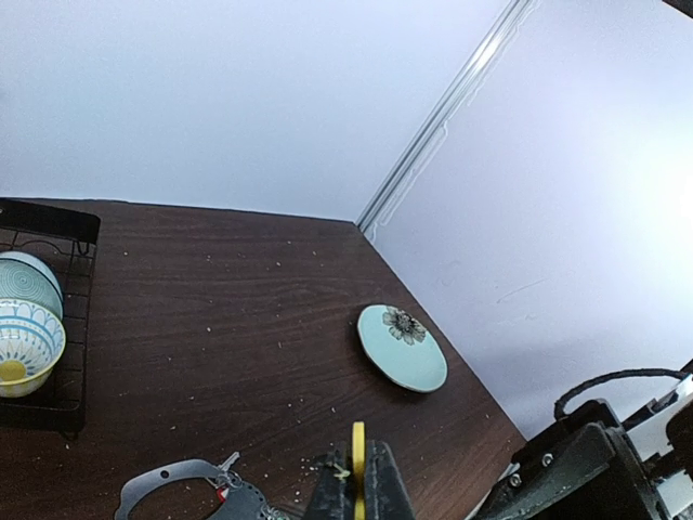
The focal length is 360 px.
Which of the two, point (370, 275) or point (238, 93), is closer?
point (238, 93)

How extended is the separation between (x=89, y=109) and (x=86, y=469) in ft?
1.584

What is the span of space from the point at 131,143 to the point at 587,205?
0.848 meters

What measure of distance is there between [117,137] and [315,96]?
14.51 inches

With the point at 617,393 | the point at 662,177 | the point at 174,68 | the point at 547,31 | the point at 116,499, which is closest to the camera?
the point at 116,499

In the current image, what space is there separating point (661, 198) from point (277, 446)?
77.1cm

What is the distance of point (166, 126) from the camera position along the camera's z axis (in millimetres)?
511

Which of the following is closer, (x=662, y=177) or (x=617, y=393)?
(x=662, y=177)

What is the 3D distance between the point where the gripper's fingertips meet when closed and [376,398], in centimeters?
47.7

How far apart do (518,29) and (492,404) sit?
0.872m

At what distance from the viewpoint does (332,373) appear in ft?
1.770

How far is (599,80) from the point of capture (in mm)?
582

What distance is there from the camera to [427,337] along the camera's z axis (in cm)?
72.2

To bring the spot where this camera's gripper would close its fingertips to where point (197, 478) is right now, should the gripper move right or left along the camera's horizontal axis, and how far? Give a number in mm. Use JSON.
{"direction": "left", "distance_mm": 168}

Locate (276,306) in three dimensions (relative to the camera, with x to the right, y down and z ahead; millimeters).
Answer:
(-131, 57, 583)

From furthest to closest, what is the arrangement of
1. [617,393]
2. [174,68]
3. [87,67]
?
1. [617,393]
2. [174,68]
3. [87,67]

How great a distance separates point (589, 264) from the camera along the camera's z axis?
63.0 cm

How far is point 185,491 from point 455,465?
0.408m

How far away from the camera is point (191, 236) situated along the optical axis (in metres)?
0.586

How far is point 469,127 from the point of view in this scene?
0.809m

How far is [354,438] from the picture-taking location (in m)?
0.090

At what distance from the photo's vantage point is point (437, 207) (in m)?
0.878

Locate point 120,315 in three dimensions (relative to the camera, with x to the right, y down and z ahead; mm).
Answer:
(-305, 58, 401)

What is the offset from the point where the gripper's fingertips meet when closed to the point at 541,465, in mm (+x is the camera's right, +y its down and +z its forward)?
(85, 39, 46)

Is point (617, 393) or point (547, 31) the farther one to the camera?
point (547, 31)

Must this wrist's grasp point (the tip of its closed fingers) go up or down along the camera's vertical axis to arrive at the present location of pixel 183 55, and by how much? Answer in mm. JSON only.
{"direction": "up", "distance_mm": 378}

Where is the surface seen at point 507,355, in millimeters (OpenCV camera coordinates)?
(336, 190, 755)
